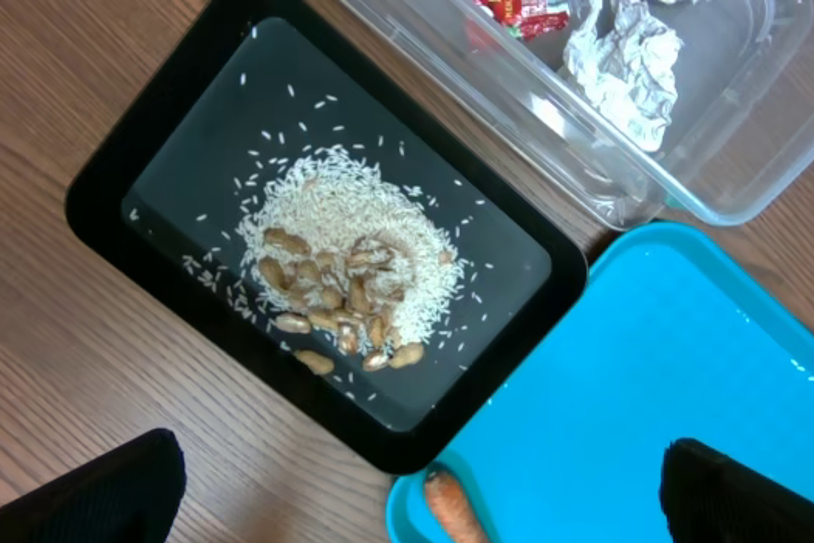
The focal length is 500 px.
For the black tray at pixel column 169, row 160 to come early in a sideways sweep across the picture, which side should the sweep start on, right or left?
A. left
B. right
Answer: A
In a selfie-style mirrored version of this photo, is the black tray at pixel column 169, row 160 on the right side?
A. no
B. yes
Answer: B
